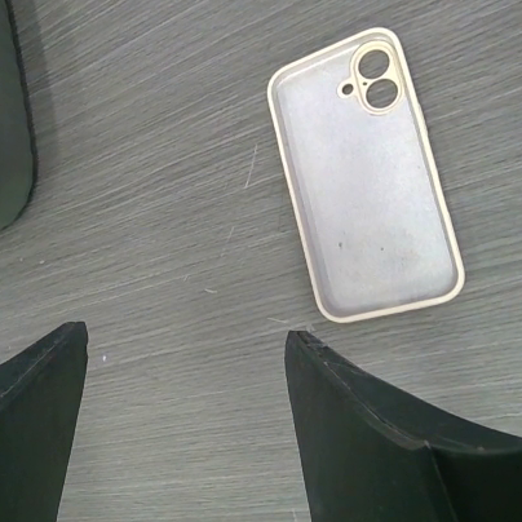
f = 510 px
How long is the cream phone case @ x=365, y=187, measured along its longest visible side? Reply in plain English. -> Around 154 mm, longest side.
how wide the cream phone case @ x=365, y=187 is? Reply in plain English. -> About 75 mm.
